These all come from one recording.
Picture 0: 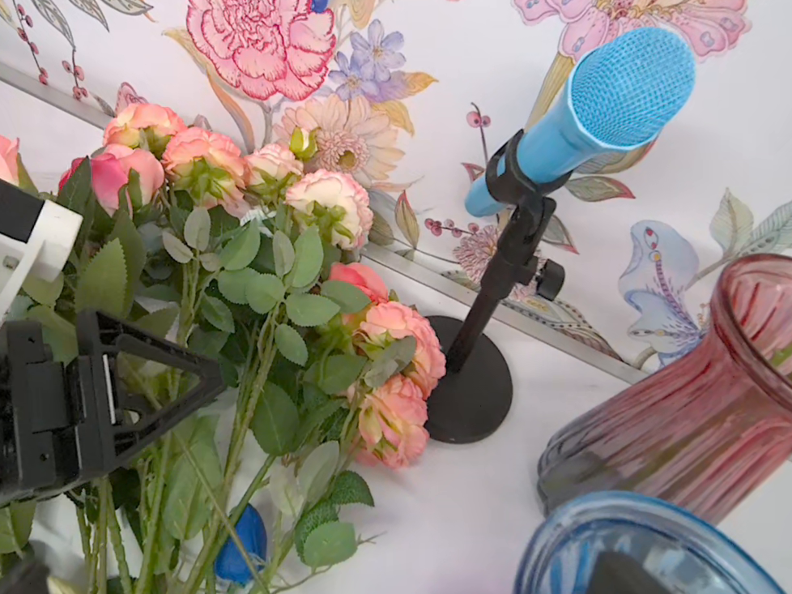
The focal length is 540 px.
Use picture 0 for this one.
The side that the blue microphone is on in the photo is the right.
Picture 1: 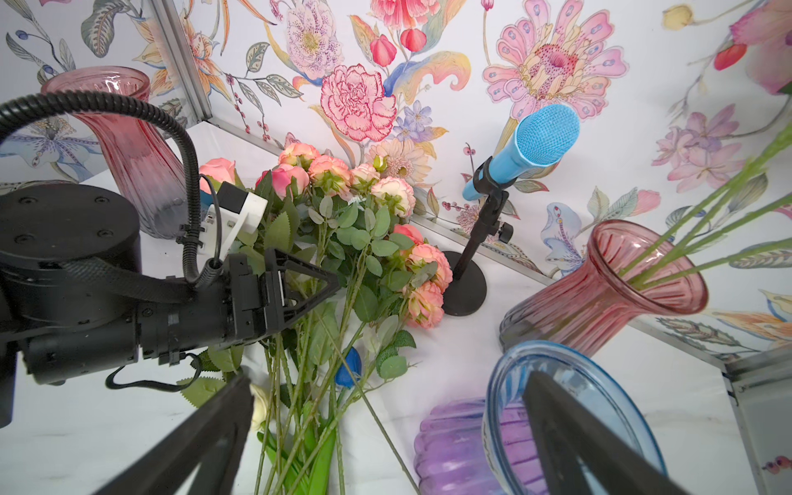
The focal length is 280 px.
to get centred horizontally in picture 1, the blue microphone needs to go left.
